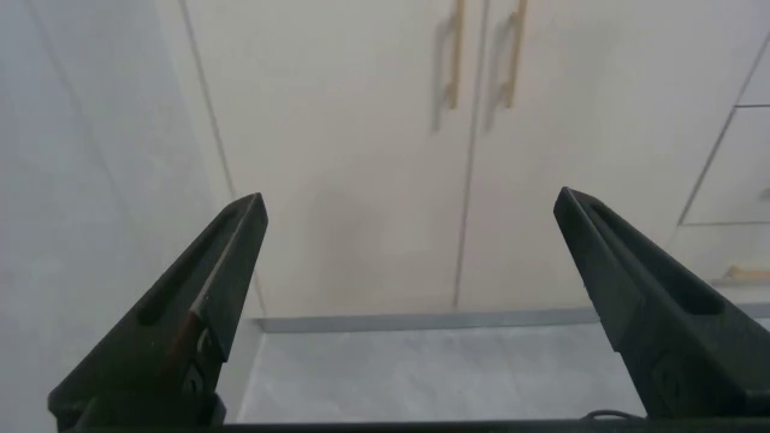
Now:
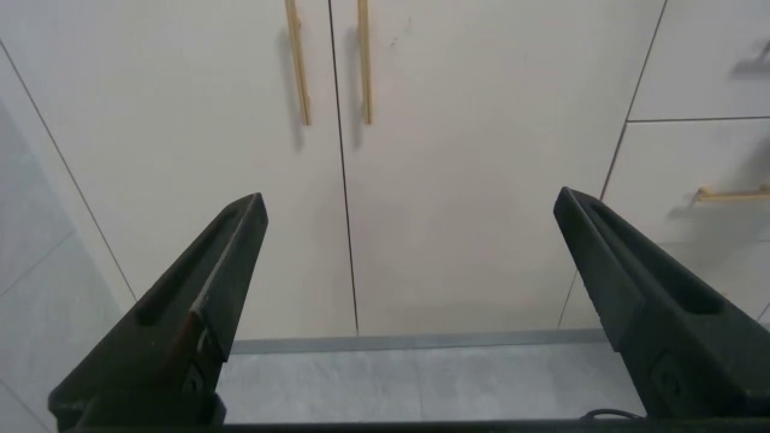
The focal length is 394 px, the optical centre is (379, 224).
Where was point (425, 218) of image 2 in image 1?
[537, 197]
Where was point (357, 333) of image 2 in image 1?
[454, 310]
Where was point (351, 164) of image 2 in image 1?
[481, 145]
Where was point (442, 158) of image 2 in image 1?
[563, 140]
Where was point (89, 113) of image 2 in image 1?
[249, 96]
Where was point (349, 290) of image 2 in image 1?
[454, 267]
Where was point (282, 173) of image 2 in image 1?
[415, 154]
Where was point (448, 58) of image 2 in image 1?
[585, 47]
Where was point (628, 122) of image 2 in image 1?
[737, 107]
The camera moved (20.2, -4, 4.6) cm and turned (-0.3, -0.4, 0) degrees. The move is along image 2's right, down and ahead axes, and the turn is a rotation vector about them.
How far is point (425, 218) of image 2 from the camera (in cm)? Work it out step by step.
Same point in image 1: (537, 197)
Lens distortion: small
Corrected for the turn = (537, 197) rotated by (0.3, 0.4, 0) degrees = (540, 195)
Disparity in x = 540 − 425 = 115 px
Pixels from centre = 540 − 379 = 161 px
Depth = (focal length × move right − pixels from centre × move ahead) / disparity = (394 × 20.2 − 161 × 4.6) / 115 = (7958.8 − 740.6) / 115 = 7218.2 / 115 = 62.8 cm
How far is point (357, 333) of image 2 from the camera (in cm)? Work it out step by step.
Same point in image 1: (454, 310)
Lens distortion: small
Corrected for the turn = (454, 310) rotated by (0.3, 0.4, 0) degrees = (457, 308)
Disparity in x = 457 − 357 = 100 px
Pixels from centre = 457 − 379 = 78 px
Depth = (focal length × move right − pixels from centre × move ahead) / disparity = (394 × 20.2 − 78 × 4.6) / 100 = (7958.8 − 358.8) / 100 = 7600 / 100 = 76.0 cm
